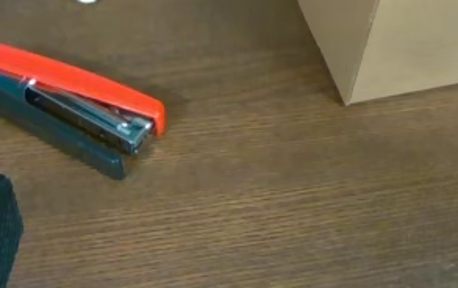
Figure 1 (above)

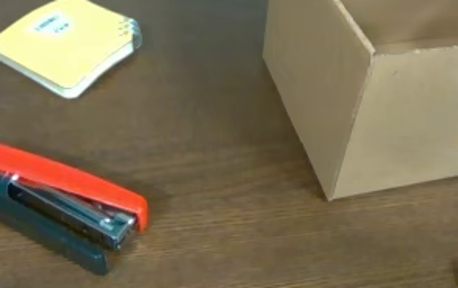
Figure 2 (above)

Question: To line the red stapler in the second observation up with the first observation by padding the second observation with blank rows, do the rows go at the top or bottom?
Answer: Bottom.

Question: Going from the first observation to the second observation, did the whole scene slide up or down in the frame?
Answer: Down.

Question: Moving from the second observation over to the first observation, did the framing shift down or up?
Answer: Down.

